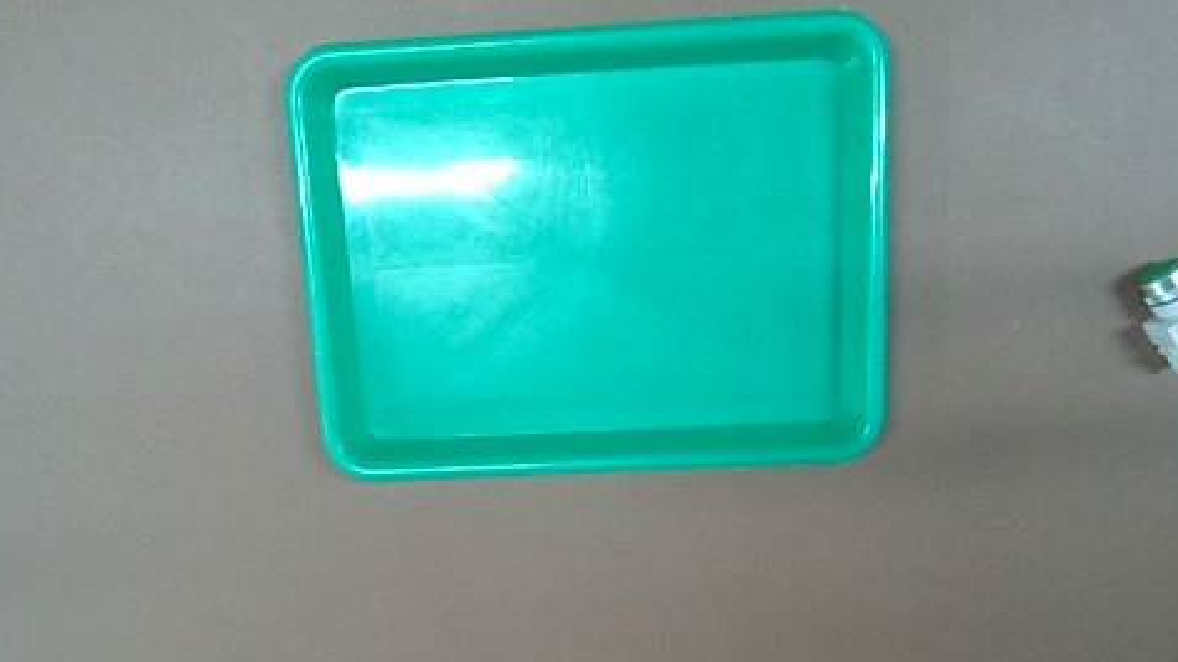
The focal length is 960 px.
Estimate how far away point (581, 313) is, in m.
0.586
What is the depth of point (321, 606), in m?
0.636
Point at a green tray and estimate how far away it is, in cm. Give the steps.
Pixel: (598, 246)
Edges: (306, 259), (884, 235)
Apparent size = √((884 - 306)² + (259 - 235)²) = 578 px
Physical size ≈ 33.6 cm
Depth = focal length · physical size / apparent size = 960 · 33.6 / 578 = 55.8 cm
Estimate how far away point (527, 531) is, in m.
0.619
